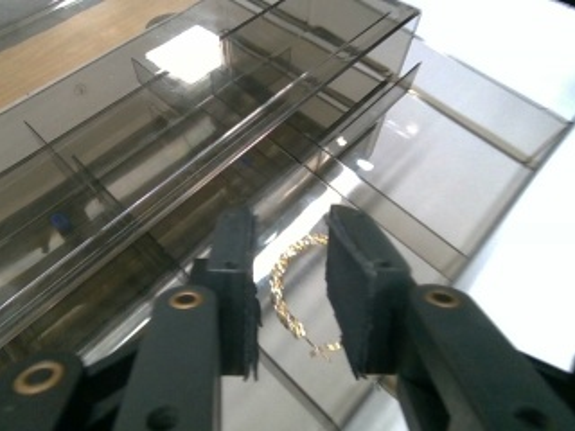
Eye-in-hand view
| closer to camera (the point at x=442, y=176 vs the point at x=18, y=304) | The point at x=18, y=304. |
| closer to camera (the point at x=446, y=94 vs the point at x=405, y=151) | The point at x=446, y=94. |
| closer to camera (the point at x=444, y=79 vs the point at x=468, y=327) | The point at x=468, y=327. |
